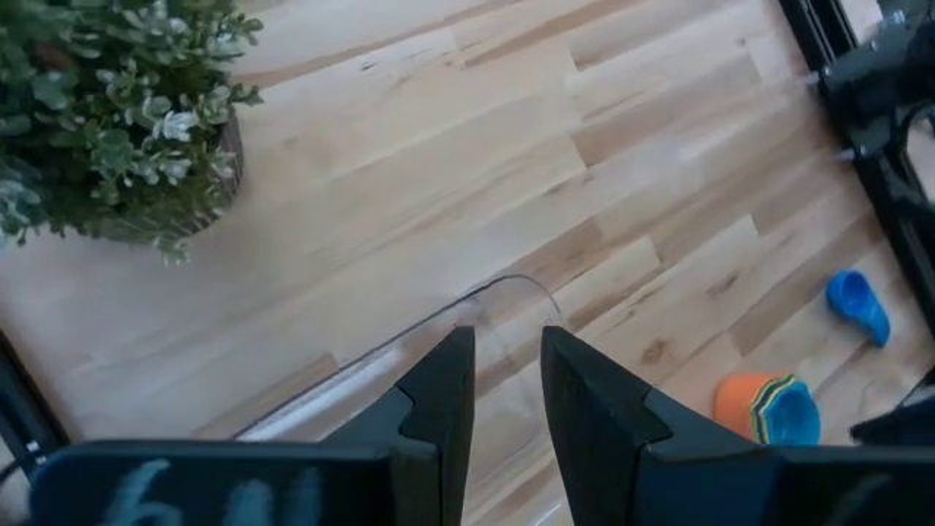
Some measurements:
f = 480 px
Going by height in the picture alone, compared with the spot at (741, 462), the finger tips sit higher.
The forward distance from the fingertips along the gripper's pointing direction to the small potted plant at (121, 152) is 0.09 metres.
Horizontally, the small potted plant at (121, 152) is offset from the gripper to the left.
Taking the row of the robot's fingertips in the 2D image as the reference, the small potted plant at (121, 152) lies above it.
